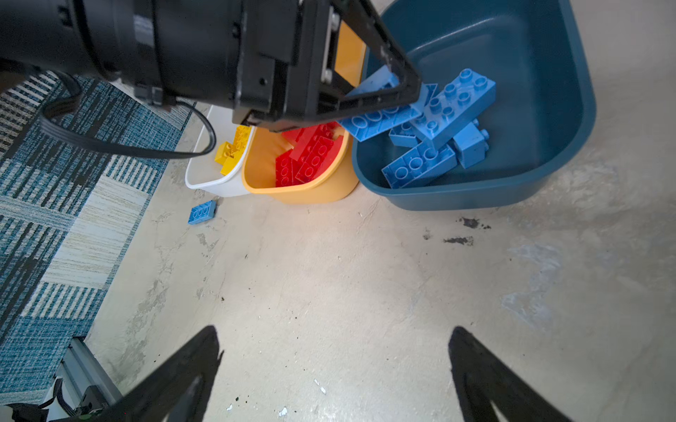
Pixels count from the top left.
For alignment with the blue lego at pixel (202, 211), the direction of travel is left.
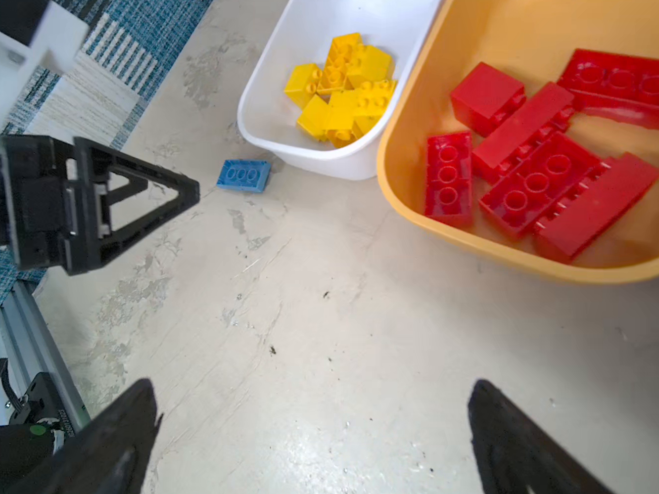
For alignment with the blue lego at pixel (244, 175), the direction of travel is left.
